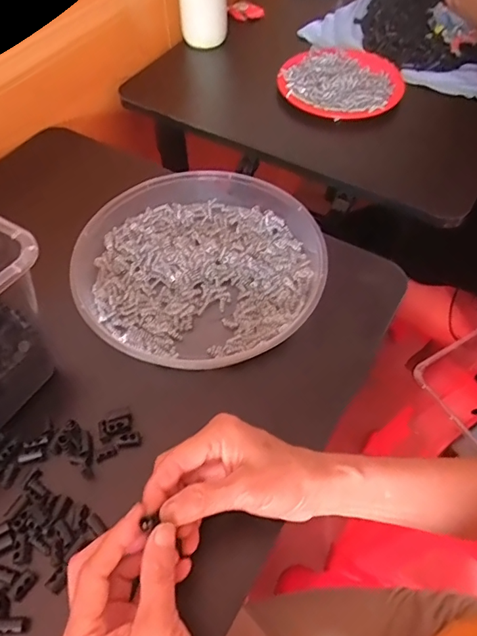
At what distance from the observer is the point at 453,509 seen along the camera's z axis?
33.1 cm

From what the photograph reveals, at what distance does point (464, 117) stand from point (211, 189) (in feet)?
1.22

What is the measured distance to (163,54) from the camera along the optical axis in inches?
30.36

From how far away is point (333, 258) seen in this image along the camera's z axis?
1.522 ft

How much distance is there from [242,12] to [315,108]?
29.1 centimetres

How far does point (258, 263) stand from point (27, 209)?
1.184 feet

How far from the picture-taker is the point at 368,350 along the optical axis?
455 mm

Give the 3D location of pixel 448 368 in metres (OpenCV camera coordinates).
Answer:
(0.331, 0.079, 0.760)

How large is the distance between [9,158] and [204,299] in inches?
14.16

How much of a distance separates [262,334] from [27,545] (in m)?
0.24

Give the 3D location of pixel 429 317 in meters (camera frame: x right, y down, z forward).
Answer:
(0.381, -0.002, 0.960)

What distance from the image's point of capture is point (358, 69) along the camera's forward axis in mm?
683

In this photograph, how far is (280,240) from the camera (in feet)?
1.62

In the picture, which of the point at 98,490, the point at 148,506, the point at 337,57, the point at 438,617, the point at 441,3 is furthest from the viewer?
the point at 441,3

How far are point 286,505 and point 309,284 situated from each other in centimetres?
21.9

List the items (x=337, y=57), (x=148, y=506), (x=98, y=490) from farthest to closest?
1. (x=337, y=57)
2. (x=98, y=490)
3. (x=148, y=506)

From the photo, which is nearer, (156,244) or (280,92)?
(156,244)

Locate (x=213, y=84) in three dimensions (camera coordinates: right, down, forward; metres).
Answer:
(-0.040, -0.377, 0.777)

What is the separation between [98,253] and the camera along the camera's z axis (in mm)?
479

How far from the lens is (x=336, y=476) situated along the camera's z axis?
1.025ft

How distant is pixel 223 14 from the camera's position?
70.4cm

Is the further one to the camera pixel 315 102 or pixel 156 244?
pixel 315 102

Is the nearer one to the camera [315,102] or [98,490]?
[98,490]
